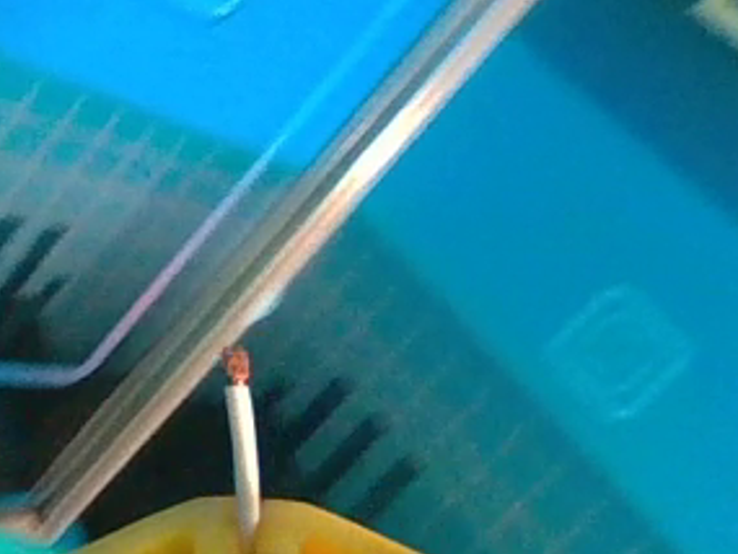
In this photo, of the spot at pixel (68, 311) and the spot at pixel (174, 443), the one closer to the camera is the spot at pixel (68, 311).
The spot at pixel (216, 91) lies at roughly 69.6 cm from the camera.
The Euclidean distance from the spot at pixel (591, 410) to the spot at pixel (633, 539) measures 9.1 cm.
The spot at pixel (643, 423) sits 74.9 cm from the camera.
The distance from the camera to the spot at pixel (591, 410) comes out to 76.6 cm.
